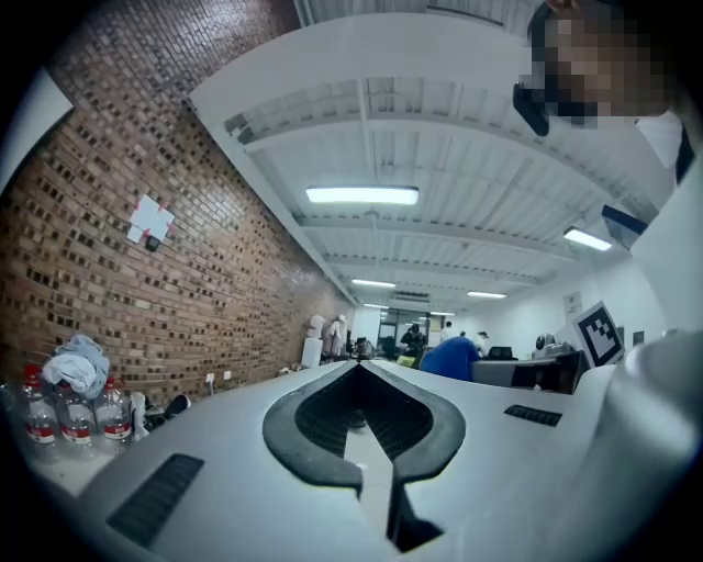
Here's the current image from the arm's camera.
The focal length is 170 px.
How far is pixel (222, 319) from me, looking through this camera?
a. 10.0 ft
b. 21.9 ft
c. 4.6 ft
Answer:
c
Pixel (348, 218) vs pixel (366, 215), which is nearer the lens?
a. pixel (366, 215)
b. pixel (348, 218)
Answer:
a
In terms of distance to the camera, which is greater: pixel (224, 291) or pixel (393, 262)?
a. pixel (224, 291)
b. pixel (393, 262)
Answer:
b
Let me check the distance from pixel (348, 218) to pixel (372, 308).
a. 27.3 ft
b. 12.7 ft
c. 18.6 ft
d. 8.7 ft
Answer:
d
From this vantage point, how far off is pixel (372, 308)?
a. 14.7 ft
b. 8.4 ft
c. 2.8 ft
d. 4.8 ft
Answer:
a
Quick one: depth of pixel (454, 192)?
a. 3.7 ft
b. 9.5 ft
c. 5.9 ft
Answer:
c
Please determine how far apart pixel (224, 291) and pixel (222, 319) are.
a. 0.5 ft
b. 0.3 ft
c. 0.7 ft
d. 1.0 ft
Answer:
d
